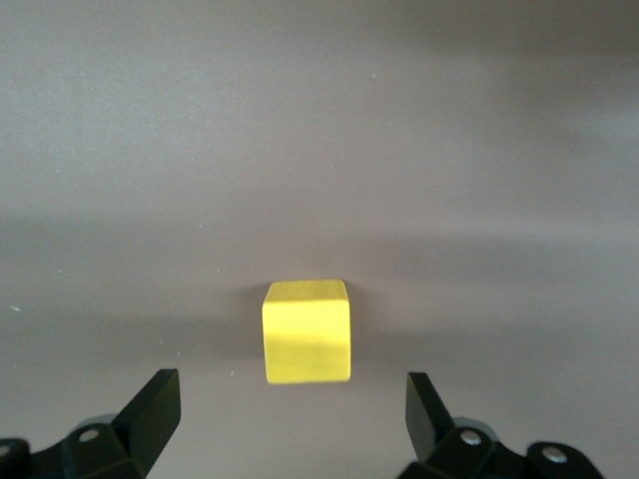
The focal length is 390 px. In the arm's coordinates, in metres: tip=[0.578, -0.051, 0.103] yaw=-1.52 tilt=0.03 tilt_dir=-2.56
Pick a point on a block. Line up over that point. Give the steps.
Block: at (307, 343)
Spot straight below the gripper: (300, 333)
Error right in the picture ≈ 0.004 m
Error up in the picture ≈ -0.006 m
Picture right, in the arm's axes = (cos(yaw), sin(yaw)) = (cos(-1.52), sin(-1.52)) = (0.051, -0.999)
Picture up, in the arm's axes = (-sin(yaw), cos(yaw)) = (0.999, 0.051)
Move = error right × picture right + error up × picture up = 0.004 × (0.051, -0.999) + (-0.006) × (0.999, 0.051) = (-0.006, -0.004) m
New position = tip + move = (0.578, -0.051) + (-0.006, -0.004) = (0.572, -0.055) m
Distance to move = √((-0.006)² + (-0.004)²) = 0.007 m
Lined up to begin with (within 0.02 m)? 0.007 < 0.02, so yes
